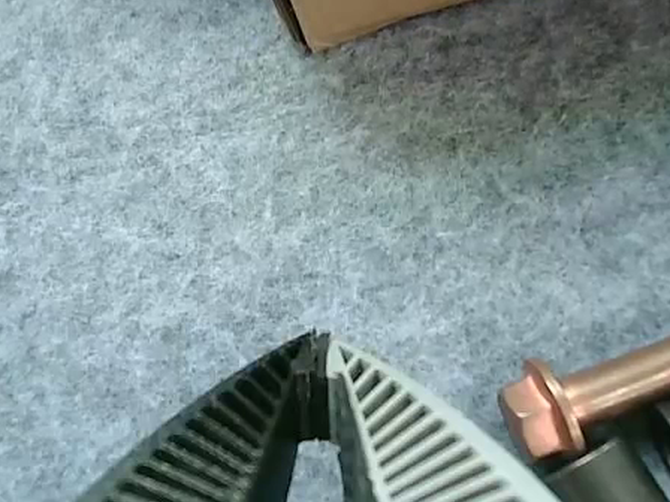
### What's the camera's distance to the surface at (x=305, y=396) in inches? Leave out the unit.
4.7

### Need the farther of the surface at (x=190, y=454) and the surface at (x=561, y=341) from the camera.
surface at (x=561, y=341)

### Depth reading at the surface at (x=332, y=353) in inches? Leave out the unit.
4.8

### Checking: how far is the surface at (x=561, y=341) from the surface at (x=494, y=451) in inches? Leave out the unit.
2.0

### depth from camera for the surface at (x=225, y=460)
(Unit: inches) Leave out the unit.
3.7

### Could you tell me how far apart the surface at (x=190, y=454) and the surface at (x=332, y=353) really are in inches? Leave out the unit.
1.4

